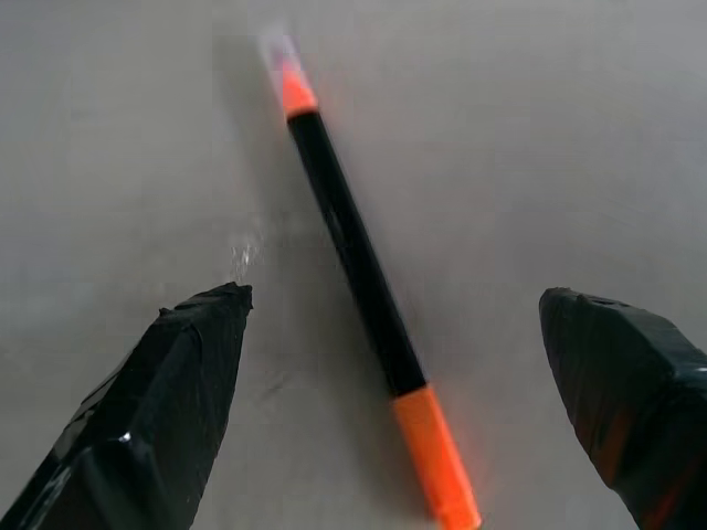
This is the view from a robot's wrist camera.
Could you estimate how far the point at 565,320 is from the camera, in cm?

Around 8.8 centimetres

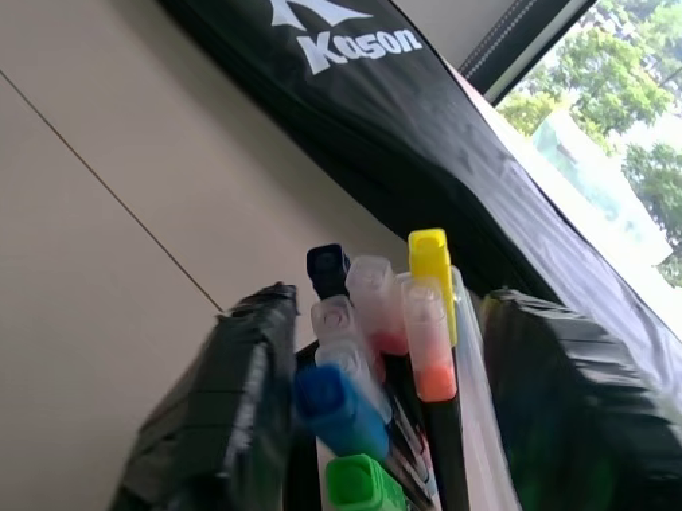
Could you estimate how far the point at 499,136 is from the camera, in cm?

Around 40.1 centimetres

